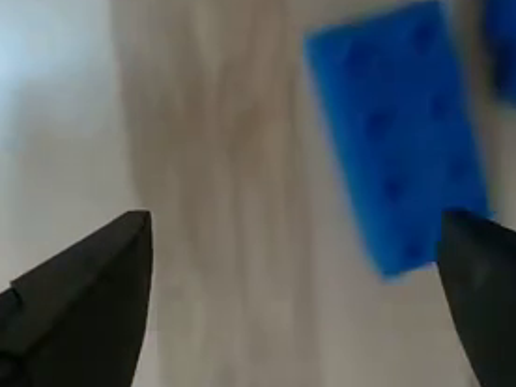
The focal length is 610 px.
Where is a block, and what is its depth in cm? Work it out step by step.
Location: (384, 57)
Edge pixels: (338, 159), (468, 119)
Span in the image = √((468 - 338)² + (159 - 119)²) = 136 px
Actual span ≈ 3.3 cm
Distance from the camera = focal length · actual span / span in the image = 610 · 3.3 / 136 = 14.8 cm
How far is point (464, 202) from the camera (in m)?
0.150
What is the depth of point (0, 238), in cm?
15.9
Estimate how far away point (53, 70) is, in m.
0.154
